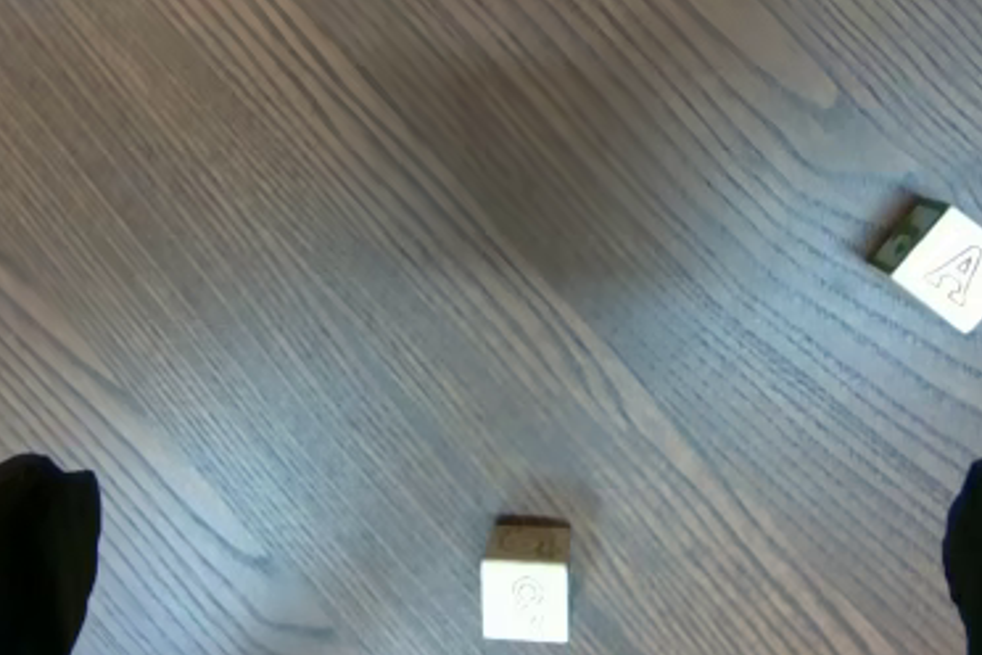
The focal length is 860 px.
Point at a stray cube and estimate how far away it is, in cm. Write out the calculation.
Pixel: (523, 569)
Edges: (481, 582), (566, 582)
Size in pixels = 566 - 481 = 85 px
True size ≈ 3.0 cm
Depth = focal length * true size / size in pixels = 860 * 3.0 / 85 = 30.4 cm
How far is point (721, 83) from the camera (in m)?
0.303
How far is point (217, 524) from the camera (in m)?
0.350
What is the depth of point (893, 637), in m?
0.312
